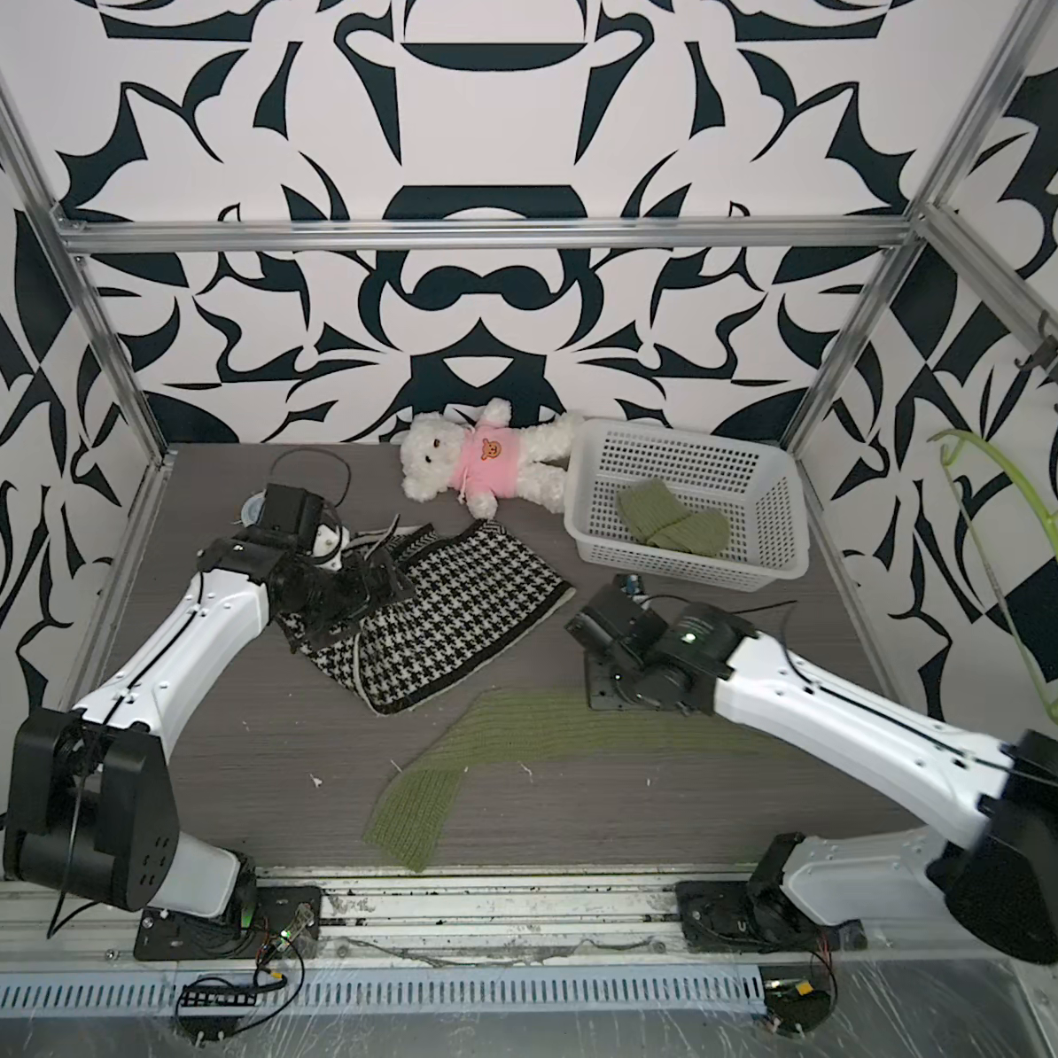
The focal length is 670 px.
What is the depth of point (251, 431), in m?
1.240
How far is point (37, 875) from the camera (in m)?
0.436
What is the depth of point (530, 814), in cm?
84.0
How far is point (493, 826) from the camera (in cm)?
81.7
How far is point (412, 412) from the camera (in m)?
1.203
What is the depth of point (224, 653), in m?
0.548
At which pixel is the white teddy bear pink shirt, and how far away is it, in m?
(488, 460), 1.094 m
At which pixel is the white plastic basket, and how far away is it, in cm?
(608, 461), 115.8 cm
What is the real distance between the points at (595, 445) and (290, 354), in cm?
53.2
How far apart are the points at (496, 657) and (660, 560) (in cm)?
28.0
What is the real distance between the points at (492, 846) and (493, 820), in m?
0.030
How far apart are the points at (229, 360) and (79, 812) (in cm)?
85.0
